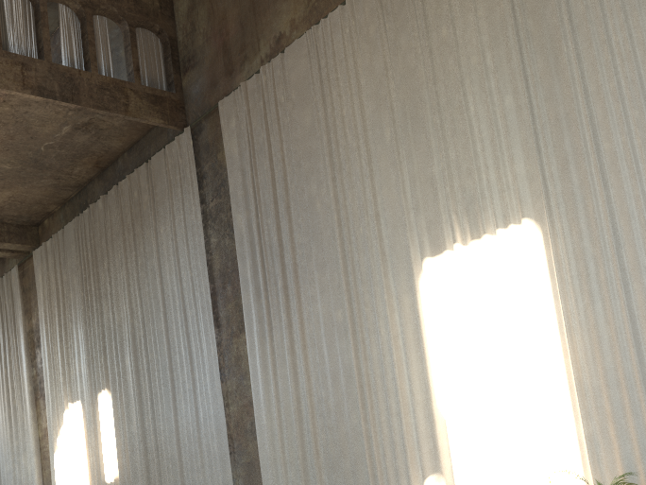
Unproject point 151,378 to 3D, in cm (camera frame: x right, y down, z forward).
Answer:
(-349, 274, 1660)

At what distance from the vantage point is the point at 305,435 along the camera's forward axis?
1289cm

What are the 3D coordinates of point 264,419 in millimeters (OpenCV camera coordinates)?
(-963, 2921, 13553)

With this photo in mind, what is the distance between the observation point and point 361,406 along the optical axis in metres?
11.9

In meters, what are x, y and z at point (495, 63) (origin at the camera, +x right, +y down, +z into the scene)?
(2.11, -2.15, 10.86)

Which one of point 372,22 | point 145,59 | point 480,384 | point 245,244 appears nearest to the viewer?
point 480,384

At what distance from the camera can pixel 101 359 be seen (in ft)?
59.7

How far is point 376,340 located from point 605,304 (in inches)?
141

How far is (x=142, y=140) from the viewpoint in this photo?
1790cm

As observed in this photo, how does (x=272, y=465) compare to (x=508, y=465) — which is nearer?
(x=508, y=465)

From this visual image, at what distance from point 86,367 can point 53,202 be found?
431 cm

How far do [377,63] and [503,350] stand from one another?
15.4ft

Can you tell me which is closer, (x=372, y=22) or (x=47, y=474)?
(x=372, y=22)

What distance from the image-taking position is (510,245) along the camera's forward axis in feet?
34.1

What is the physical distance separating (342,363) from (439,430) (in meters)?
2.09

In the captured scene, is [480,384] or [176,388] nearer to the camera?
[480,384]

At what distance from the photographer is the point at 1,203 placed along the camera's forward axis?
2007 cm

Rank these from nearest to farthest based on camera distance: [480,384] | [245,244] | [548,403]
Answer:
[548,403] → [480,384] → [245,244]

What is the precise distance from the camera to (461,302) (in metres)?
10.9

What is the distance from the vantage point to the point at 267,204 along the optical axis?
14.2 metres

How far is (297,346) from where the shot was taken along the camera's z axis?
1322 centimetres

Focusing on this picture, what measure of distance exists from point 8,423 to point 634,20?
18685mm

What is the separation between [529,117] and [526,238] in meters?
1.42
